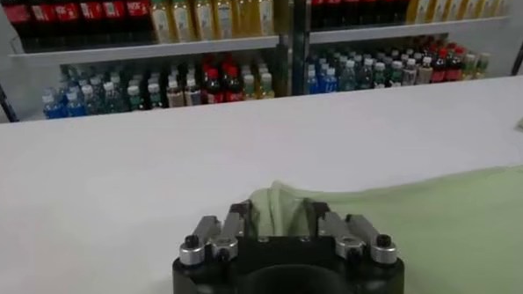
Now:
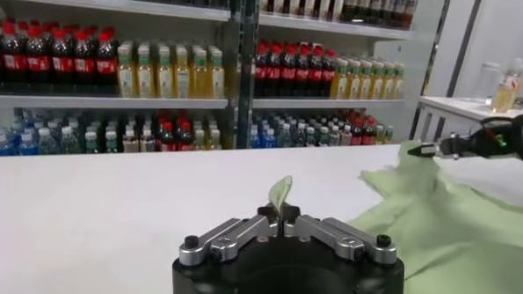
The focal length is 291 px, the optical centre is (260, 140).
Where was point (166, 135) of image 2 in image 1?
[212, 83]
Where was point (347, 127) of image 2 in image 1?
[427, 59]
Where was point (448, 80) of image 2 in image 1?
out of view
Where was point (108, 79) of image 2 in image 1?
[142, 24]
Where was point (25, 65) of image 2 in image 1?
[53, 16]
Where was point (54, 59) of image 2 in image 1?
[81, 5]
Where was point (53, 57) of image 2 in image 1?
[80, 3]
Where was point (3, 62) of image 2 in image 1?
[32, 14]
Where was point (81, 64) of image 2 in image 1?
[110, 8]
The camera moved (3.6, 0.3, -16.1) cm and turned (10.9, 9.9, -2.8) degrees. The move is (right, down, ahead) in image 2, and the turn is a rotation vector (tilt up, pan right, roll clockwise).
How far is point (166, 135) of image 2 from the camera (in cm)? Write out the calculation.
In image 1: (212, 83)
Lens distortion: small
With the camera's turn undone = (212, 83) rotated by (-10.9, -9.9, 2.8) degrees = (161, 134)
Parallax in x = 161 - 166 = -5 px, too small to triangulate
Depth by eye: about 123.7 cm
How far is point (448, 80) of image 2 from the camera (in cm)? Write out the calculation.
In image 1: out of view, so can't triangulate
Depth by eye: about 241.4 cm
